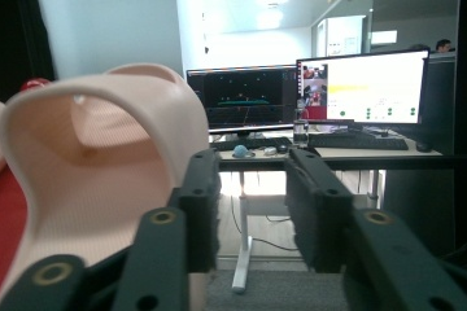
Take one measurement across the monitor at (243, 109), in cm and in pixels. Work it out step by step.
Real size ≈ 37.5 cm
Edge pixels: (241, 68), (245, 134)
Size in pixels = sqrt((245 - 241)^2 + (134 - 68)^2) = 66 px
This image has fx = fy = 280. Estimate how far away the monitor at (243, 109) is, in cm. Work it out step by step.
Depth = focal length * real size / size in pixels = 280 * 37.5 / 66 = 159.1 cm
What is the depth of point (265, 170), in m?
1.008
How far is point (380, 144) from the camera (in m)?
1.323
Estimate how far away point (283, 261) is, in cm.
174.7
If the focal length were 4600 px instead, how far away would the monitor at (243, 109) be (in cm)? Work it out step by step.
Depth = focal length * real size / size in pixels = 4600 * 37.5 / 66 = 2613.6 cm
